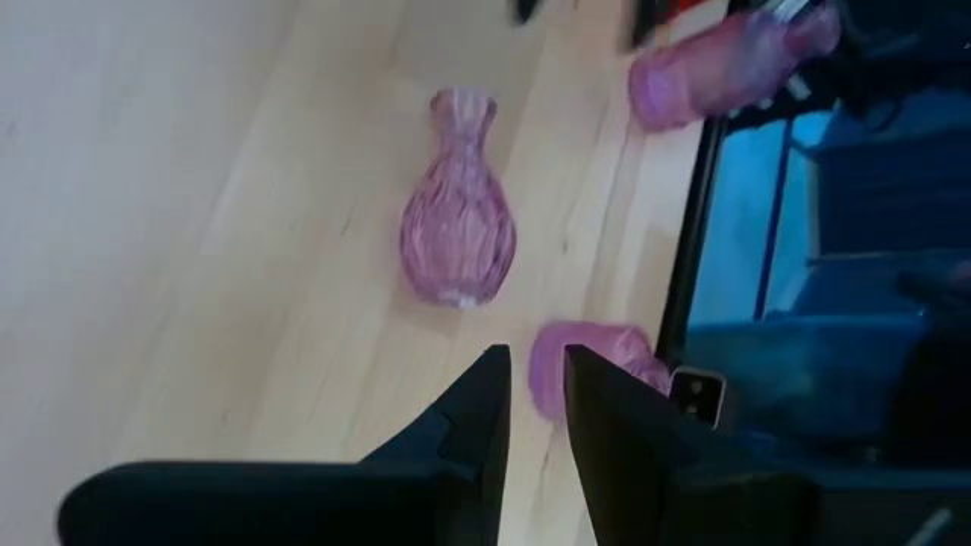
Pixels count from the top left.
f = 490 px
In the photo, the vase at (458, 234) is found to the left of the gripper.
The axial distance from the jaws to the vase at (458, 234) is 14 cm.
